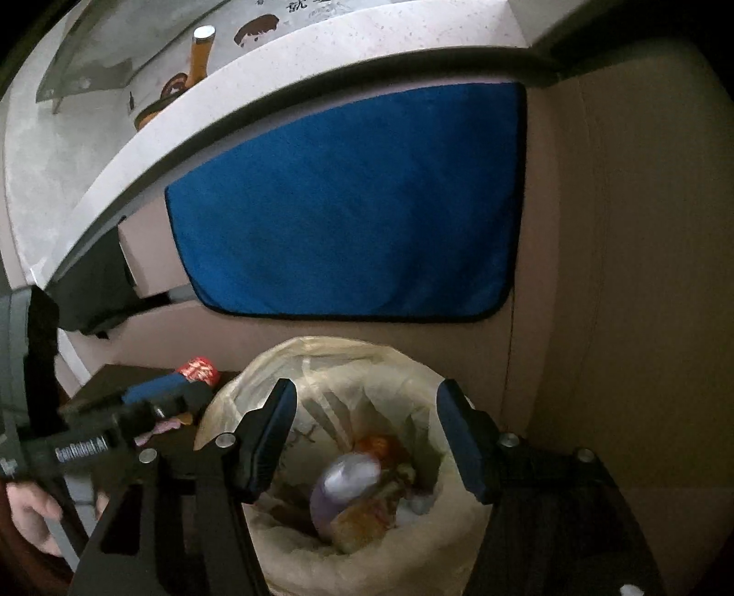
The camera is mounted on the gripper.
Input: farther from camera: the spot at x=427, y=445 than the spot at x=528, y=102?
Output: yep
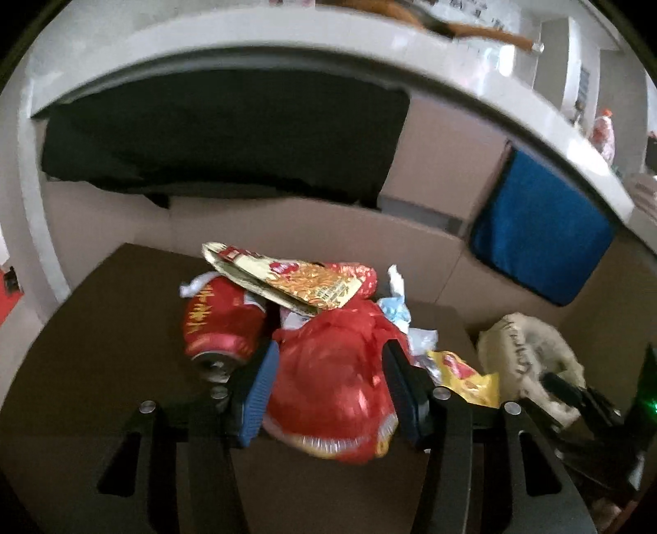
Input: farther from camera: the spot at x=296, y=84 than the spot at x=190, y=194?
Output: nope
